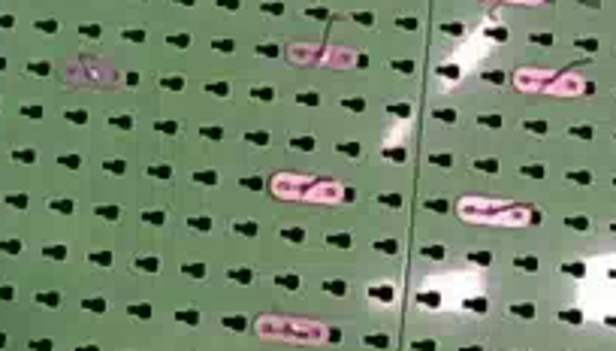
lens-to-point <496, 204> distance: 29 inches
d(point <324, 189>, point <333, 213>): 1 inch
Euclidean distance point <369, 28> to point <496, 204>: 9 inches
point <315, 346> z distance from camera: 27 inches
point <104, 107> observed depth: 28 inches
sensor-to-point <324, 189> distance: 28 inches
